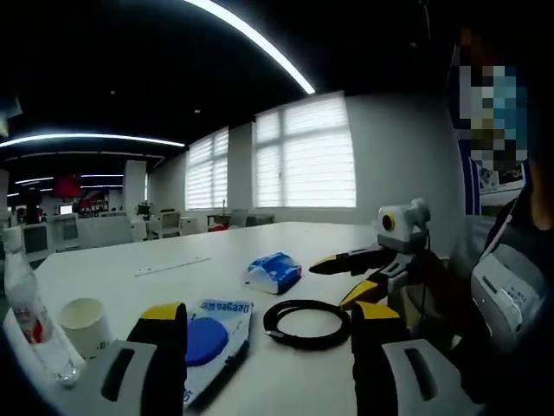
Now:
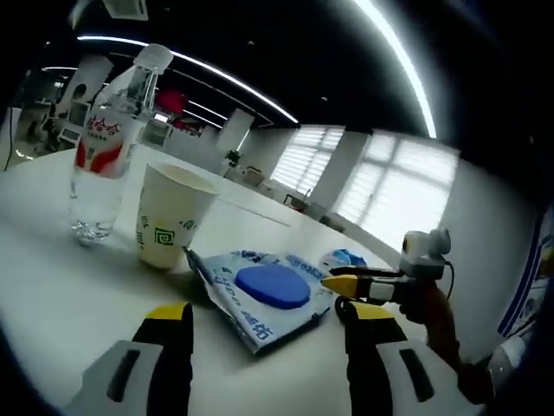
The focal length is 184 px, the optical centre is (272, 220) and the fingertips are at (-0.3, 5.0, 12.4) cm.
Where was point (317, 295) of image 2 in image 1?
[235, 331]
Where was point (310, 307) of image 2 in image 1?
[228, 349]
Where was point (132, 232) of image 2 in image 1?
[83, 362]
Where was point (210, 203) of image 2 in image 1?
[105, 322]
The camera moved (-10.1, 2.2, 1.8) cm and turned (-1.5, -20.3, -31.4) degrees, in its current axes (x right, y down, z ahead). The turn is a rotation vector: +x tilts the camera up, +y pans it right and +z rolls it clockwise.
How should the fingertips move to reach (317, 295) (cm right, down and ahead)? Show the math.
In image 1: (235, 331)
Lens distortion: too large to triangulate
Estimated depth ≈ 21.8 cm
Right of the camera ≈ 5.7 cm
Down from the camera ≈ 9.7 cm
From the fingertips = (right, down, depth) - fingertips = (5.7, 9.7, 21.8) - (-0.3, 5.0, 12.4) = (6.0, 4.7, 9.4) cm
Between the fingers? no
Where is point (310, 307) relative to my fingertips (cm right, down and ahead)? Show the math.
In image 1: (228, 349)
Lens distortion: too large to triangulate
Estimated depth ≈ 18.3 cm
Right of the camera ≈ 4.1 cm
Down from the camera ≈ 9.5 cm
From the fingertips = (right, down, depth) - fingertips = (4.1, 9.5, 18.3) - (-0.3, 5.0, 12.4) = (4.4, 4.5, 5.9) cm
Between the fingers? no
